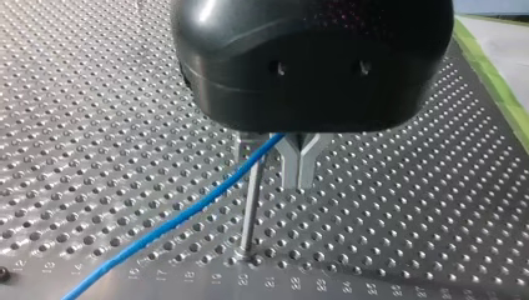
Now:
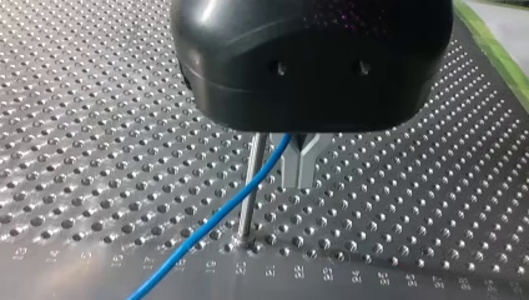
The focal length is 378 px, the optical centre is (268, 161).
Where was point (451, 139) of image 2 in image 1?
[438, 156]
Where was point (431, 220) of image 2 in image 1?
[417, 235]
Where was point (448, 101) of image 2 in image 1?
[437, 119]
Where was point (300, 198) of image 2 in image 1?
[296, 214]
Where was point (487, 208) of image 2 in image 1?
[470, 222]
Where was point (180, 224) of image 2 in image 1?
[189, 239]
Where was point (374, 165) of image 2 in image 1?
[365, 182]
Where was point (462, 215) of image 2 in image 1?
[446, 229]
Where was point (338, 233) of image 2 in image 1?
[331, 247]
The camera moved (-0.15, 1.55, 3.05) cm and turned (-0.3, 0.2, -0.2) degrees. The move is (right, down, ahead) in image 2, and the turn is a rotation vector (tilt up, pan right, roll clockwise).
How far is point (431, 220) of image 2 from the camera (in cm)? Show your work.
In image 1: (417, 235)
Lens distortion: small
Corrected for the turn = (417, 235) rotated by (0.3, -0.2, 0.2) degrees = (415, 233)
Parallax in x = 415 − 431 = -16 px
Pixels from centre = 415 − 268 = 147 px
Depth = (focal length × move right − pixels from centre × move ahead) ÷ parallax = (378 × (-0.15) − 147 × 3.05) ÷ (-16) = (-56.7 − 448.35) ÷ (-16) = -505.05 ÷ (-16) = 31.6 cm
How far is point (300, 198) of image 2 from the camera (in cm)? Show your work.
In image 1: (296, 214)
Lens distortion: small
Corrected for the turn = (296, 214) rotated by (0.3, -0.2, 0.2) degrees = (294, 212)
Parallax in y = 212 − 198 = 14 px
Pixels from centre = 212 − 161 = 51 px
Depth = (focal length × move down − pixels from centre × move ahead) ÷ parallax = (378 × 1.55 − 51 × 3.05) ÷ 14 = (585.9 − 155.55) ÷ 14 = 430.35 ÷ 14 = 30.7 cm
